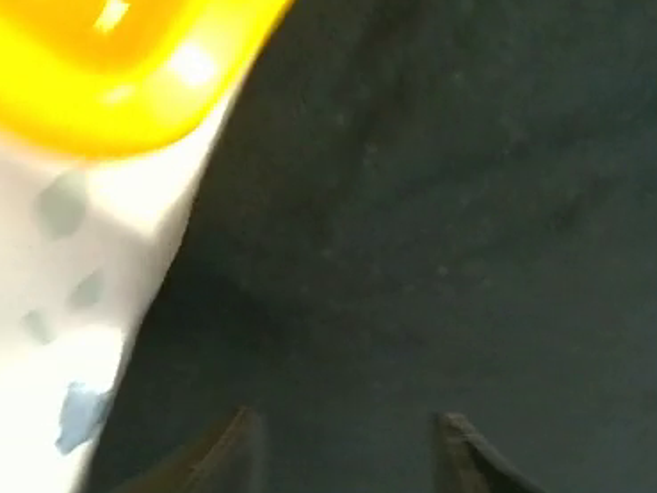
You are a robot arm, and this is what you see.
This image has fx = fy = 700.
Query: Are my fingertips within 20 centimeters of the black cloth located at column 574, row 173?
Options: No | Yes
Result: Yes
